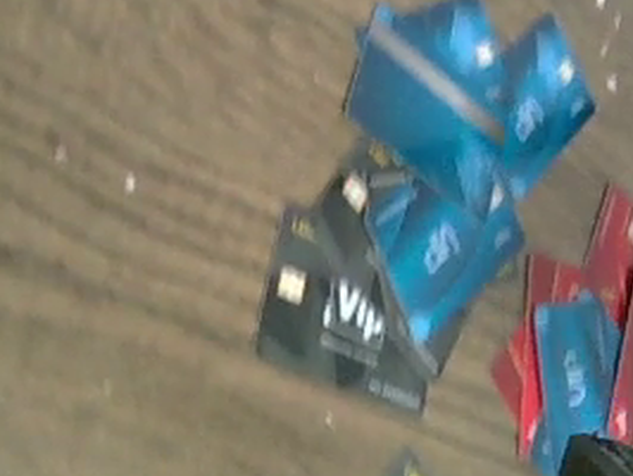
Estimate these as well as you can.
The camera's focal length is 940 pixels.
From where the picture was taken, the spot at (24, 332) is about 9.8 inches away.
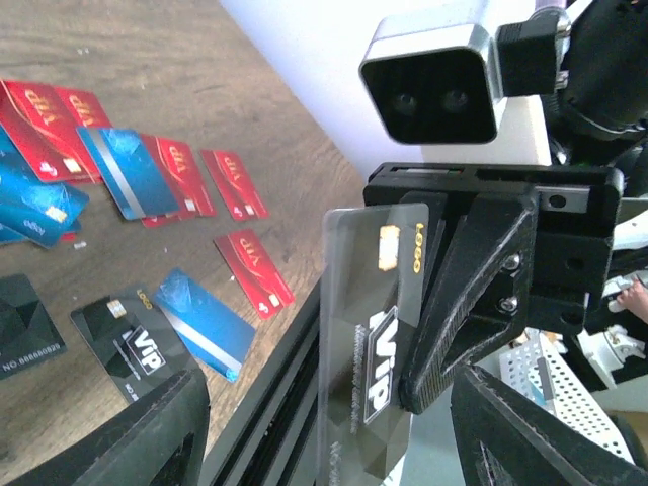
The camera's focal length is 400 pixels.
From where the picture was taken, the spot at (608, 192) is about 5.6 inches away.
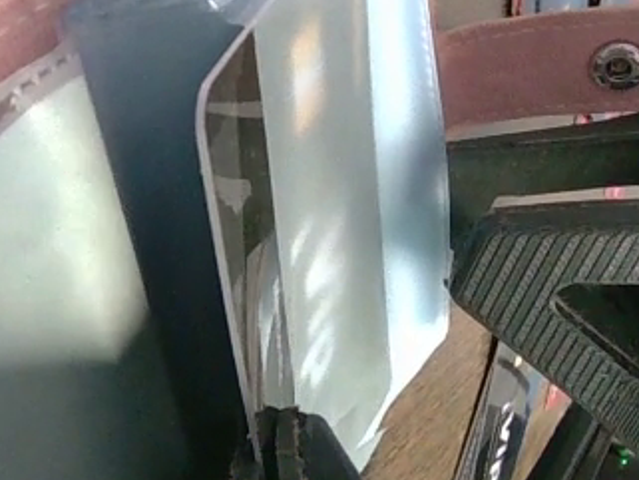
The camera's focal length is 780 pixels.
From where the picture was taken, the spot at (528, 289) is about 4.7 inches away.
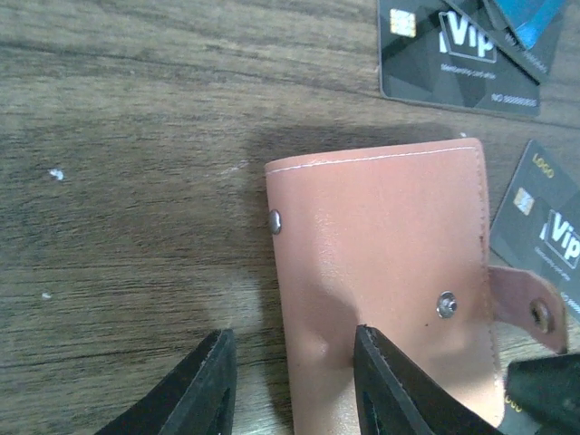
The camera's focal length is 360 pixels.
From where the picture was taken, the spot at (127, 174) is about 3.6 inches away.
